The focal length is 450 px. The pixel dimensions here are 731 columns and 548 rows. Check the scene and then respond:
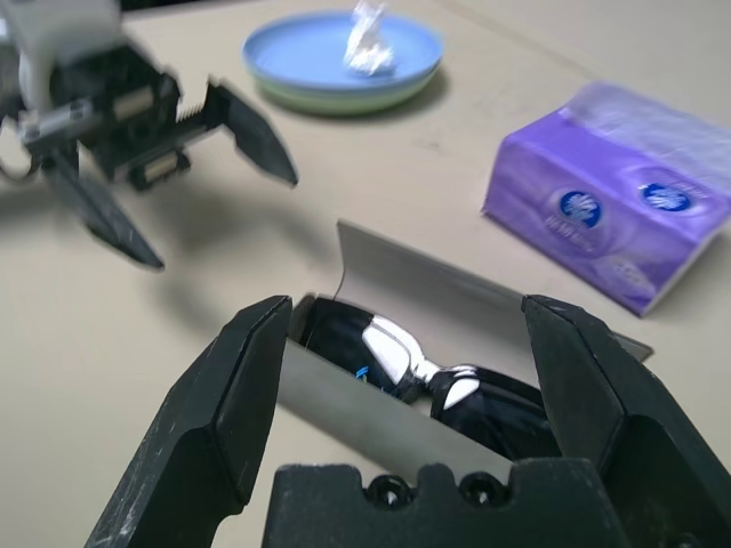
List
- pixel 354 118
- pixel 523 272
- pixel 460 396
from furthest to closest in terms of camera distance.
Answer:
pixel 354 118 → pixel 523 272 → pixel 460 396

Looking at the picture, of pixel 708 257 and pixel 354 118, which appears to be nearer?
pixel 708 257

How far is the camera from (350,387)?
19.9 centimetres

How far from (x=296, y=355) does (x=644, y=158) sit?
221 millimetres

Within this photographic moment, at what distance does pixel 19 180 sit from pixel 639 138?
41.8 centimetres

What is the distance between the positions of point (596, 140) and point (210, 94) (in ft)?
0.735

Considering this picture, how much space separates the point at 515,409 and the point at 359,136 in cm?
26.9

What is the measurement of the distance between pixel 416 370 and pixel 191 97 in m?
0.351

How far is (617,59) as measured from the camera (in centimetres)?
51.0

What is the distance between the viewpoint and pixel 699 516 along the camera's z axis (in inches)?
2.55

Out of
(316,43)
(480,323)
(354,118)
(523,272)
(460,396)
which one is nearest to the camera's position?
(460,396)

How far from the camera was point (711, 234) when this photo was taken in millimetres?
223

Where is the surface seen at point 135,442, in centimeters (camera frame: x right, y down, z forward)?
(-10.3, 7.7, 20.3)

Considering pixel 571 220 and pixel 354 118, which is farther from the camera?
pixel 354 118

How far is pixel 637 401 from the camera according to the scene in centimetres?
7.9

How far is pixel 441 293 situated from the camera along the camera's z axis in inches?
9.23

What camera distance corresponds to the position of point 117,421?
0.687 ft

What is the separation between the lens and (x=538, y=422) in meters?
0.188

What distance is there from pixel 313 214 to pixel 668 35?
21.57 inches

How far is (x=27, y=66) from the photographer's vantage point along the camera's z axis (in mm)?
212

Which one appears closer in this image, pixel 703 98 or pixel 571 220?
pixel 571 220

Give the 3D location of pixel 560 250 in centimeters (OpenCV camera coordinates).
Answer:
(12.2, -1.4, 27.6)

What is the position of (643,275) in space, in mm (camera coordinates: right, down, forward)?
(153, 1, 243)
